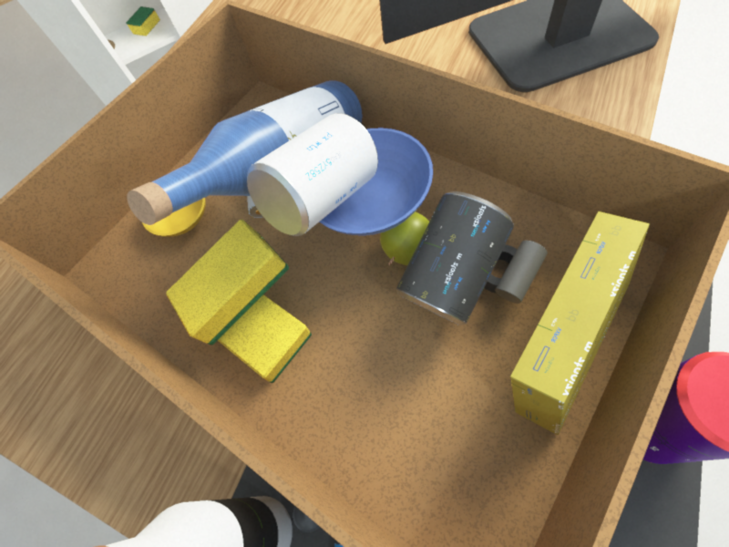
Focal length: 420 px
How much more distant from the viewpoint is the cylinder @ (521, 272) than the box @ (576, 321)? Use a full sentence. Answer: How much farther the cylinder @ (521, 272) is than the box @ (576, 321) from the camera: 3.1 inches.
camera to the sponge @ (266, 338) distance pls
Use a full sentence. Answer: The sponge @ (266, 338) sits 16.8 inches from the camera.
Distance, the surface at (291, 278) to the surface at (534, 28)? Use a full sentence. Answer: The surface at (534, 28) lies at a distance from the surface at (291, 278) of about 19.9 inches.
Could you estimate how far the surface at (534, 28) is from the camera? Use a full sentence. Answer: The surface at (534, 28) is at a depth of 24.2 inches.
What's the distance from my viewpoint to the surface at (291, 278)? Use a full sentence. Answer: The surface at (291, 278) is at a depth of 19.2 inches.
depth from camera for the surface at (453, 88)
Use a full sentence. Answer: By my estimate, the surface at (453, 88) is 17.3 inches from the camera.
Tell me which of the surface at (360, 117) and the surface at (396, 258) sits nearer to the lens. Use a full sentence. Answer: The nearer to the camera, of the surface at (360, 117) and the surface at (396, 258), is the surface at (396, 258).
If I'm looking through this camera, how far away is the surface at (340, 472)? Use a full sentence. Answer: Along the camera's viewing axis, the surface at (340, 472) is 15.3 inches out.
